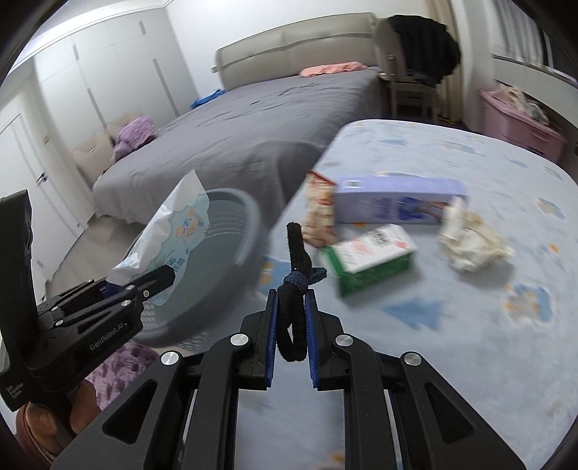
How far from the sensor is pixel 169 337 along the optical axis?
18.7cm

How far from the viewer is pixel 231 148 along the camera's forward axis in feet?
1.51

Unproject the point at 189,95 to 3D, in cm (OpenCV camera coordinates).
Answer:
(-143.9, -213.9, 238.7)

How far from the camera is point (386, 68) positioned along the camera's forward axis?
1026 millimetres

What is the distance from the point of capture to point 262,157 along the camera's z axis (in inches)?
16.34

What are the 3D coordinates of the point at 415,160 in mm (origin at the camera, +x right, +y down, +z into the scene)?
(213, -145, 314)

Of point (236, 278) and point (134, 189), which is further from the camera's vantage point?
point (134, 189)

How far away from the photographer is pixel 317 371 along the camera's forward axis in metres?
0.07

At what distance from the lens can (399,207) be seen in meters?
0.22

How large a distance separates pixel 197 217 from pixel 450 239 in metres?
0.23

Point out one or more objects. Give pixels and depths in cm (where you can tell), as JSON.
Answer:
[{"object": "snack wrapper", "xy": [317, 212], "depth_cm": 23.2}, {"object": "purple box", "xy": [397, 204], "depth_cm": 21.7}, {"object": "black looped band", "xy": [297, 286]}]

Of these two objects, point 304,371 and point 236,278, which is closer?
point 304,371

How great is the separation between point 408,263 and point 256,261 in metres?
0.15

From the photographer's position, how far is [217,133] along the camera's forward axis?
0.58 m

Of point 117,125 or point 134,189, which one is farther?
point 117,125

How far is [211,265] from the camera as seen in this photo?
17.77 inches

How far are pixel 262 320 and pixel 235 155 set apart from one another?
434 mm

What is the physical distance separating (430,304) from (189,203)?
228mm
